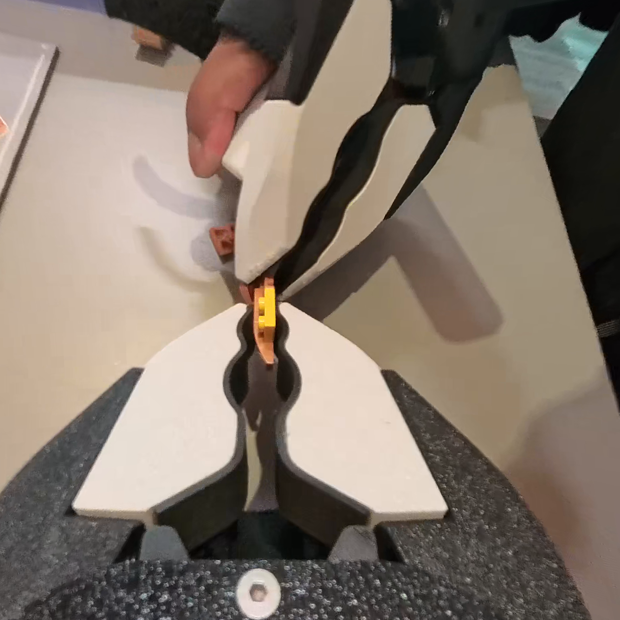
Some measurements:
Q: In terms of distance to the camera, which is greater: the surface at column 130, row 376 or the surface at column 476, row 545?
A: Between the surface at column 130, row 376 and the surface at column 476, row 545, the more distant from the lens is the surface at column 130, row 376.
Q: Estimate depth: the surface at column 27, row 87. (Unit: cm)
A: The surface at column 27, row 87 lies at roughly 18.9cm from the camera.
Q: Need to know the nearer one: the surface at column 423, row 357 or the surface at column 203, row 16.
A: In this photo, of the surface at column 423, row 357 and the surface at column 203, row 16, the one closer to the camera is the surface at column 203, row 16.
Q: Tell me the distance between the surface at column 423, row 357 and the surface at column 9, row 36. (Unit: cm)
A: As the crow flies, the surface at column 423, row 357 to the surface at column 9, row 36 is 28.4cm.
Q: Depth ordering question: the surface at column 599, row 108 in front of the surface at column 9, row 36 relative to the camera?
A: No.
